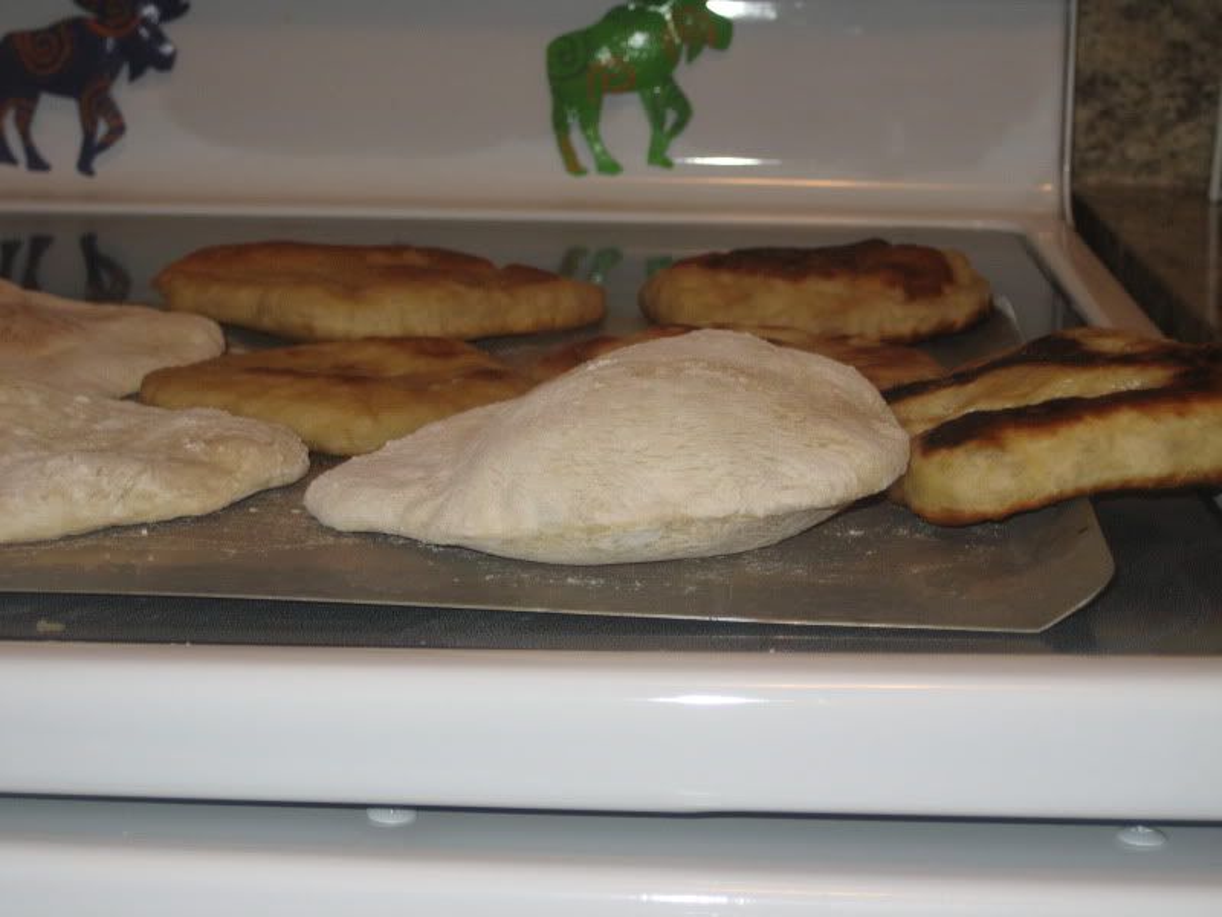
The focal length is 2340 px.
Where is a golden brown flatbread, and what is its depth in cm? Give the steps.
Pixel: (371, 294)
Opposite edges: (155, 281), (604, 303)
Size in pixels = √((604 - 155)² + (303 - 281)²) = 450 px
Real size ≈ 17.5 cm
Distance from the camera = focal length × real size / size in pixels = 2340 × 17.5 / 450 = 91.0 cm
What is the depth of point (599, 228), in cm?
107.0
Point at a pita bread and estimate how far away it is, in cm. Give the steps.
Pixel: (636, 459)
Opposite edges: (306, 505), (892, 422)
Size in pixels = √((892 - 306)² + (505 - 422)²) = 592 px
Real size ≈ 17.0 cm
Distance from the camera = focal length × real size / size in pixels = 2340 × 17.0 / 592 = 67.2 cm
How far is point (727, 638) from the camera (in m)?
0.641
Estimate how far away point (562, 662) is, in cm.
62.4
